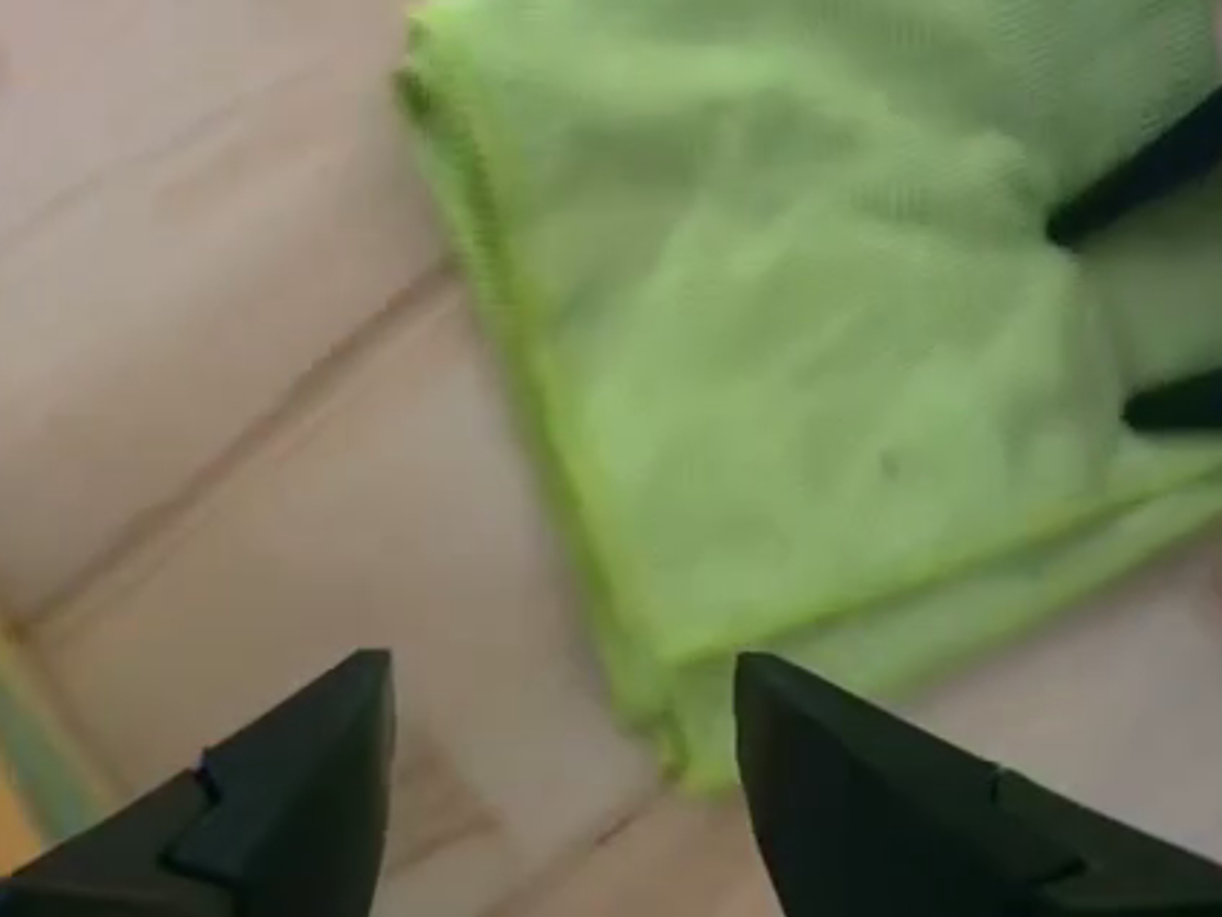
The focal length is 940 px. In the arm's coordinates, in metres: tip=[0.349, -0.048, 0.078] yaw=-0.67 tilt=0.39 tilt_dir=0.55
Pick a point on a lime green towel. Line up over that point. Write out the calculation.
Lime green towel: pixel (750, 177)
Going straight down, the gripper lands at: (480, 632)
Gap right in the picture: about 0.054 m
Gap up in the picture: about 0.091 m
Picture right, in the arm's axes = (cos(yaw), sin(yaw)) = (cos(-0.67), sin(-0.67)) = (0.784, -0.621)
Picture up, in the arm's axes = (-sin(yaw), cos(yaw)) = (0.621, 0.784)
Move = gap right * picture right + gap up * picture up = 0.054 * (0.784, -0.621) + 0.091 * (0.621, 0.784) = (0.099, 0.038) m
New position = tip + move = (0.349, -0.048) + (0.099, 0.038) = (0.448, -0.010) m
Distance to move = sqrt(0.099^2 + 0.038^2) = 0.106 m
Lined up already (within 0.02 m)? 0.106 >= 0.02, so no
